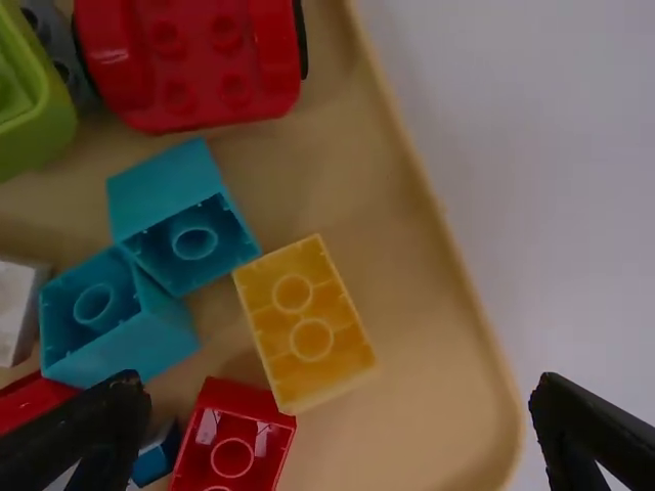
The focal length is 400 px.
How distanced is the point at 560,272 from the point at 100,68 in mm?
174

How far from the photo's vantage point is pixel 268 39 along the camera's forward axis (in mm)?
111

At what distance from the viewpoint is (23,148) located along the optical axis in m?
0.097

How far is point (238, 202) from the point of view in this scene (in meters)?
0.140

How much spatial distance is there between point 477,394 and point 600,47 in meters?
0.147

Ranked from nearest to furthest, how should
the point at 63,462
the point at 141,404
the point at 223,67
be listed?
1. the point at 63,462
2. the point at 141,404
3. the point at 223,67

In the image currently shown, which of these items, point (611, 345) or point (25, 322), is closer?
point (25, 322)

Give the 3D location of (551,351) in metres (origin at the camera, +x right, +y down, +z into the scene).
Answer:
(0.089, 0.042, 0.164)

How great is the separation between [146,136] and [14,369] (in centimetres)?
8.9

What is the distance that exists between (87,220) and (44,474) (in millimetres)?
91

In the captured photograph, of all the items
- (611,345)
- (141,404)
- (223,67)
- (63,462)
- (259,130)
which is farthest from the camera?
(611,345)

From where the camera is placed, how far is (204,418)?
0.126 metres

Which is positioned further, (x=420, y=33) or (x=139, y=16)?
(x=420, y=33)

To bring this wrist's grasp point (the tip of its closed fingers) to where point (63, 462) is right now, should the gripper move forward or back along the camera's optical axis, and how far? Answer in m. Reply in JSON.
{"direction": "back", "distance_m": 0.027}

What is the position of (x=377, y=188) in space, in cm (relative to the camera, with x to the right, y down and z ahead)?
(1.5, -2.2, 14.6)

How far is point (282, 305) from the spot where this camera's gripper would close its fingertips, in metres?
0.041

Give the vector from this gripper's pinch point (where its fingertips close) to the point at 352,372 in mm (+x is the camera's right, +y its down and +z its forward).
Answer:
(4, 1, 20)

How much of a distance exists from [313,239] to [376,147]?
0.041 m

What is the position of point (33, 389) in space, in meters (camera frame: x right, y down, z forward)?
(-0.082, 0.038, 0.107)

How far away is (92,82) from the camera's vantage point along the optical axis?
109mm

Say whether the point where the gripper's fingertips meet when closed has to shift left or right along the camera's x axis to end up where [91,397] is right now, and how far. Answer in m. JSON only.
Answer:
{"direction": "left", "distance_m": 0.048}

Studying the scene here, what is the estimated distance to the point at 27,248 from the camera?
0.131m

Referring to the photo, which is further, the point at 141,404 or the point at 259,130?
the point at 259,130

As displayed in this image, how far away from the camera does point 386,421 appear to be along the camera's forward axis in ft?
0.504

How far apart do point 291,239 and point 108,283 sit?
5.9 centimetres

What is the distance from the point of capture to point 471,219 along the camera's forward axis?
0.509 feet

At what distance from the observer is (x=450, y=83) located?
150mm
